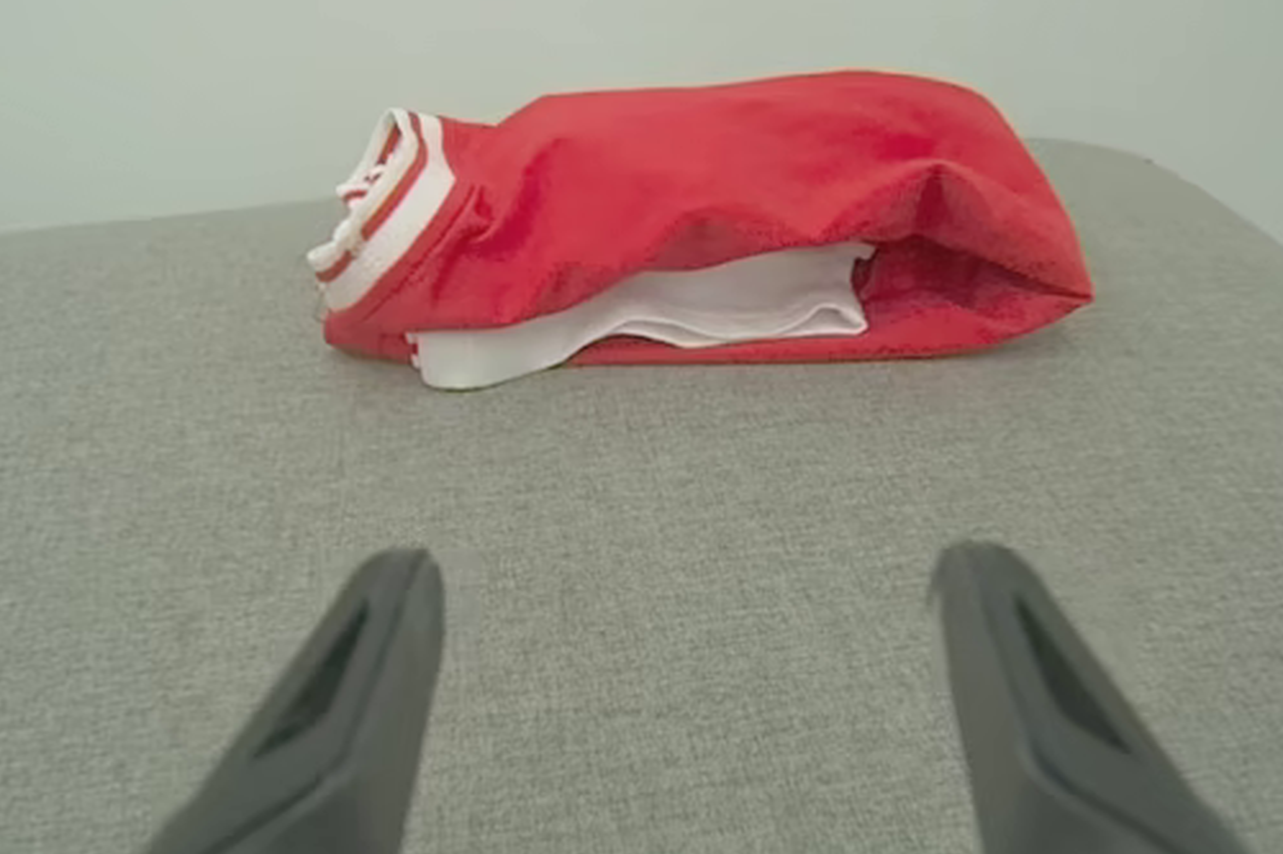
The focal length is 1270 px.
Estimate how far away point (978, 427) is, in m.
0.32
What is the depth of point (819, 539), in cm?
28.3
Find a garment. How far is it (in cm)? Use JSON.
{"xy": [547, 209], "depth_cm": 32.5}
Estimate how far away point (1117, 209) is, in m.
0.44
